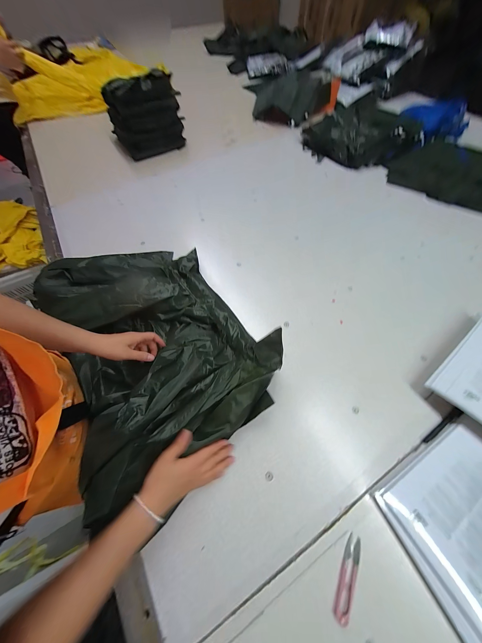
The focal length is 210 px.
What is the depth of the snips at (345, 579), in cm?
32.9
